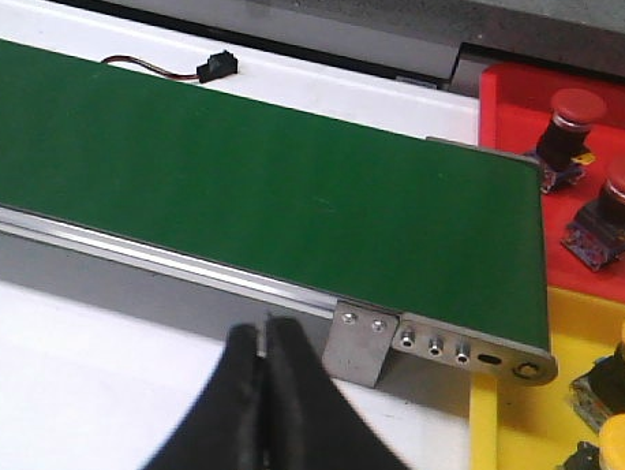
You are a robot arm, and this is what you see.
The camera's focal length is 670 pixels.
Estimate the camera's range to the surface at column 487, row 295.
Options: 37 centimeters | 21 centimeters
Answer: 37 centimeters
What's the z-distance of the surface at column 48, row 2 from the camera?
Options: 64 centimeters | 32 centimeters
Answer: 64 centimeters
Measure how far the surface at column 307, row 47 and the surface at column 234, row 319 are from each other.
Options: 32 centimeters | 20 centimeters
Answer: 32 centimeters
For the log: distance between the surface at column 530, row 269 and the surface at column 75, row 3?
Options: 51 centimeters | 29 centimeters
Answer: 51 centimeters
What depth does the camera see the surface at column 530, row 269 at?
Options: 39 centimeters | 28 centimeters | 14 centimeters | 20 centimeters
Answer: 39 centimeters
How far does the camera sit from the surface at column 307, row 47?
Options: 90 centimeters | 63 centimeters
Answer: 63 centimeters
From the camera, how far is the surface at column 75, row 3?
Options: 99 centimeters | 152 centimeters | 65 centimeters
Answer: 65 centimeters
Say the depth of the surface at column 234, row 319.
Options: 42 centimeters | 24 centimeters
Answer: 42 centimeters
